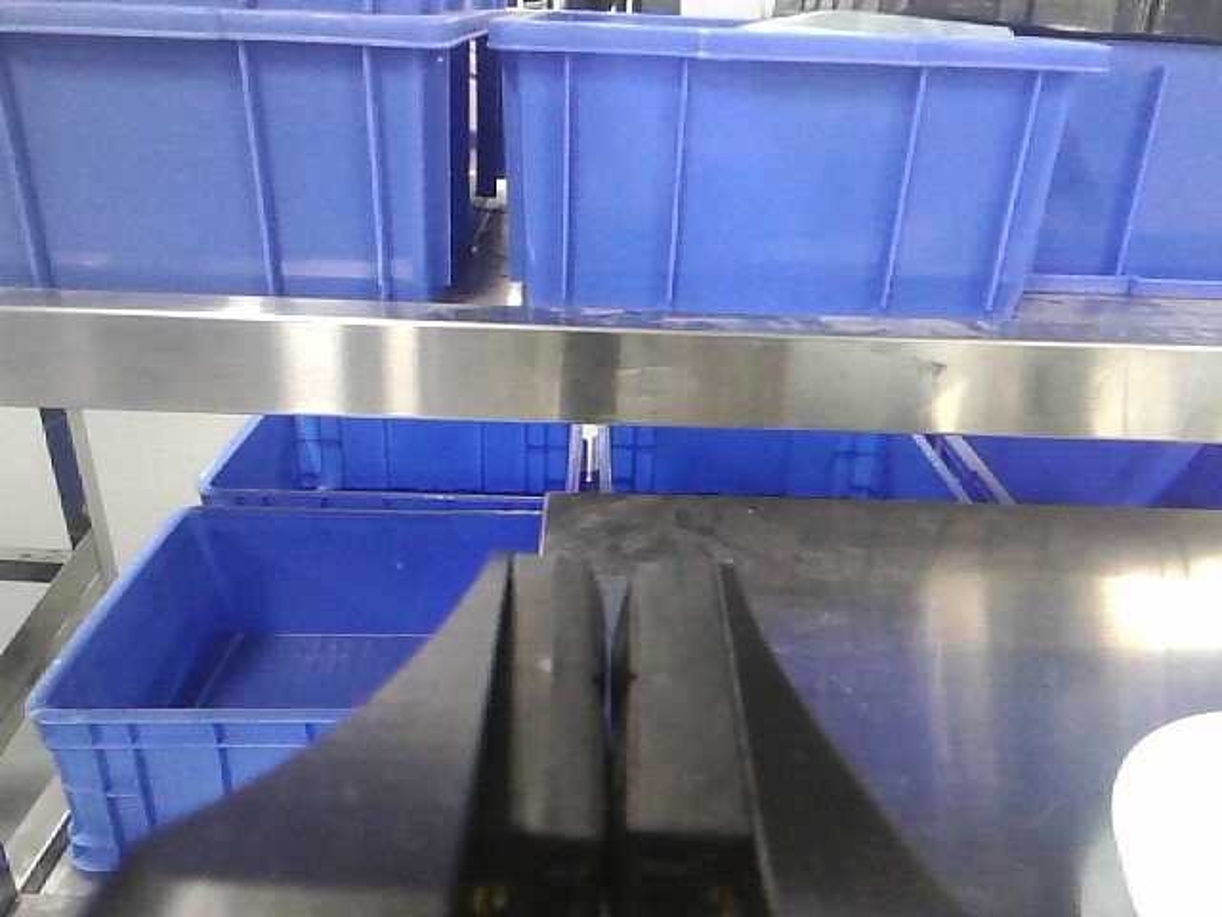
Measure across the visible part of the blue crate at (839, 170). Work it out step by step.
Real span ≈ 32.3 cm
Opposite edges: (508, 159), (1050, 177)
Span in the image = √((1050 − 508)² + (177 − 159)²) = 542 px
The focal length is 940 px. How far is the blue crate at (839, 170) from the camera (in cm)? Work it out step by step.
Depth = focal length × real span / span in the image = 940 × 32.3 / 542 = 56.0 cm
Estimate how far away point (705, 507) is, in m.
0.553
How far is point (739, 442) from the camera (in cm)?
131.4
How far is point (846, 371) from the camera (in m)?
0.531
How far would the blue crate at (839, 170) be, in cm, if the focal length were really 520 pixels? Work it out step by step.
Depth = focal length × real span / span in the image = 520 × 32.3 / 542 = 31.0 cm
